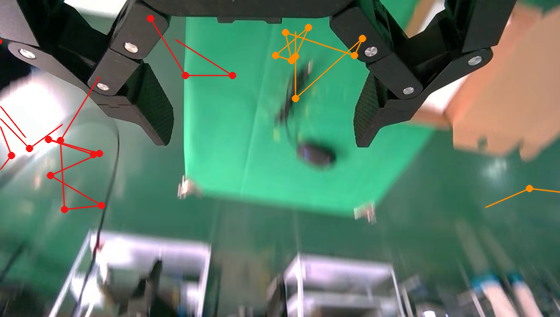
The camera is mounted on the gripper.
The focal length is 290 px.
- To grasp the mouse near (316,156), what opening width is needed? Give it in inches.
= 2.2
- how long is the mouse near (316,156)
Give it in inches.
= 4.0
